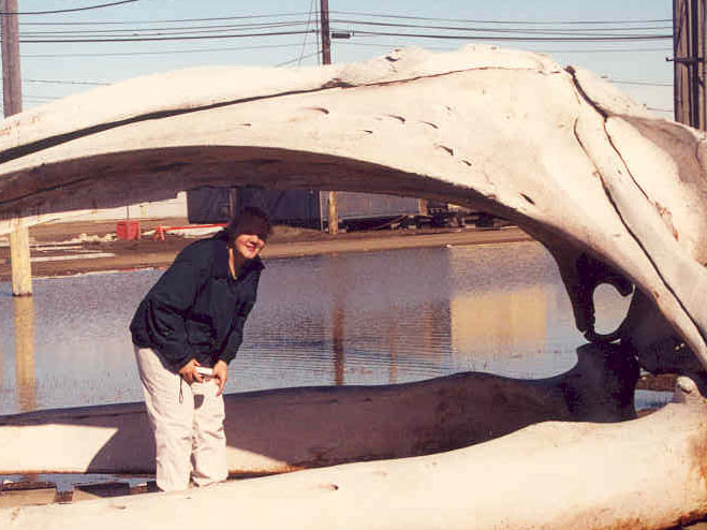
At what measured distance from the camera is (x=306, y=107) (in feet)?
14.6

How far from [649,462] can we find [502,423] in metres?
1.41

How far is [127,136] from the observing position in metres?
4.32

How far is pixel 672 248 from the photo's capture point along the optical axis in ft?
15.1

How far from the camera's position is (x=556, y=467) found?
4.18 metres

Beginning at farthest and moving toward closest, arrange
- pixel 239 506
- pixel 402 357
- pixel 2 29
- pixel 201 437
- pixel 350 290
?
pixel 350 290
pixel 2 29
pixel 402 357
pixel 201 437
pixel 239 506

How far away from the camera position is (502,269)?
2028 cm

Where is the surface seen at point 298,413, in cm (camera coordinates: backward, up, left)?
(-569, -69, 25)

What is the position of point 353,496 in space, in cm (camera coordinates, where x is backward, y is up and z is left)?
(-402, -76, 0)

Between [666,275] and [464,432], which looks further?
[464,432]

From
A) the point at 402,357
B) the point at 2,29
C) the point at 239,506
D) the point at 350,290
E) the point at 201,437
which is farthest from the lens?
the point at 350,290

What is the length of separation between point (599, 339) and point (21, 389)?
5636 mm

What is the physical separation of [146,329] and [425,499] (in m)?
1.50

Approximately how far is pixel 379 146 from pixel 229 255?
987 mm

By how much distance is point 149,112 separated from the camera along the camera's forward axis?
4355mm

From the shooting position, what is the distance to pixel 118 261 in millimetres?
25634

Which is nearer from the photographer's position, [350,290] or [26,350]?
[26,350]

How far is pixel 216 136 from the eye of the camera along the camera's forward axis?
4328mm

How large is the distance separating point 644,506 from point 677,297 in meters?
0.77

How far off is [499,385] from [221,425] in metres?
1.38

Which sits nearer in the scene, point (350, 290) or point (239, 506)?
point (239, 506)

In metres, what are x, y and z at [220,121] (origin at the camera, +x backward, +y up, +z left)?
(-4.37, 0.51, 0.48)

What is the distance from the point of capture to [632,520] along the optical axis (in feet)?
14.0
